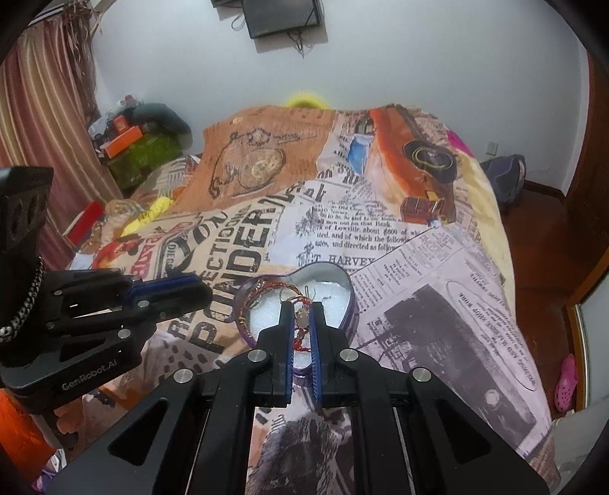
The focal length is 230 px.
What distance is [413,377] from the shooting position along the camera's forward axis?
0.204 ft

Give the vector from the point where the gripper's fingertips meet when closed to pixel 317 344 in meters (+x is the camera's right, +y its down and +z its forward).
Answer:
(0.007, -0.001, -0.043)

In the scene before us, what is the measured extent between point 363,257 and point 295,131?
1.503 ft

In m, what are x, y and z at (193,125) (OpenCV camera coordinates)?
(-0.744, -0.917, 1.410)

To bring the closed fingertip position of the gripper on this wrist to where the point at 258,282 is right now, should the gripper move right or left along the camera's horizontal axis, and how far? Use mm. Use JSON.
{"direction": "left", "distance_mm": 34}

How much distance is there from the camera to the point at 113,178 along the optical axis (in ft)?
4.393

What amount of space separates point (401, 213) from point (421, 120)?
18.15 inches

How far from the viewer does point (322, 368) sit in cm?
7.2

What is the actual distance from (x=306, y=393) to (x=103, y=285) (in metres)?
0.161

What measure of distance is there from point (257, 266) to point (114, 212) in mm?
959

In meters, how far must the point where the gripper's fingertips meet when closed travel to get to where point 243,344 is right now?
0.091

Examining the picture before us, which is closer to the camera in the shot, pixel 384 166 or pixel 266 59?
pixel 384 166

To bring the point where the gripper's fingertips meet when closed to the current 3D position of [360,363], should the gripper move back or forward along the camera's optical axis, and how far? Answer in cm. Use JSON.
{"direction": "back", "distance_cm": 5.7}

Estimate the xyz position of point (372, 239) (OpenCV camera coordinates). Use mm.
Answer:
(80, -13, 241)

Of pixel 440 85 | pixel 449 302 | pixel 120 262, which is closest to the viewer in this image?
pixel 449 302

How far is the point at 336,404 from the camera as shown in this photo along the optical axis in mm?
64

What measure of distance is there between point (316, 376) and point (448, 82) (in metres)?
1.472

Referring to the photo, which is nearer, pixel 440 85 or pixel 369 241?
pixel 369 241

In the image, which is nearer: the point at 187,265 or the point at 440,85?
the point at 187,265

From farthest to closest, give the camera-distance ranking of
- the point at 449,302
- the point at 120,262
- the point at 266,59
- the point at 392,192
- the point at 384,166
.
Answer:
the point at 266,59 > the point at 384,166 > the point at 392,192 > the point at 120,262 > the point at 449,302

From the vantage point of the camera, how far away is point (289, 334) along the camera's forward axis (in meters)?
0.092

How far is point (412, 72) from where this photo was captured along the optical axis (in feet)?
2.842

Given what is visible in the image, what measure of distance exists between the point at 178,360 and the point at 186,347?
1.6 cm

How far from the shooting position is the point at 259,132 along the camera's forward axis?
574 millimetres

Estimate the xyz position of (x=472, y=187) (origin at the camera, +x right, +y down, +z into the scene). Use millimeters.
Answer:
(400, -145, 410)

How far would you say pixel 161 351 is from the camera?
0.189 metres

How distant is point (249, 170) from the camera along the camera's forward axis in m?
0.547
